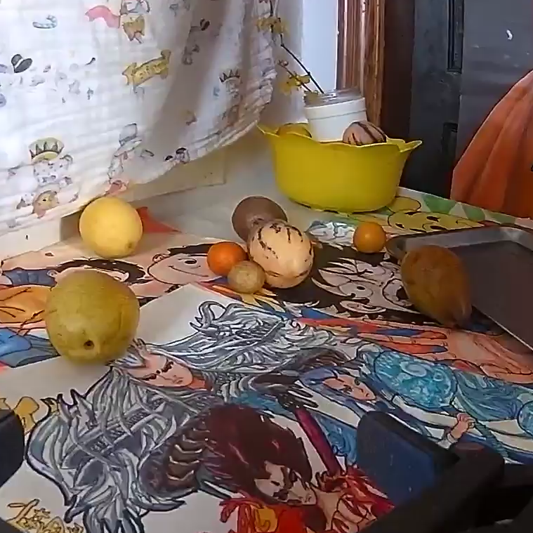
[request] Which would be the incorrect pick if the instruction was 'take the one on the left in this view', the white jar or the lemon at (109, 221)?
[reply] the white jar
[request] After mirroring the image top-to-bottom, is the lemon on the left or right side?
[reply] left
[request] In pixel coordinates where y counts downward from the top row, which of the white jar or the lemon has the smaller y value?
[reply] the white jar
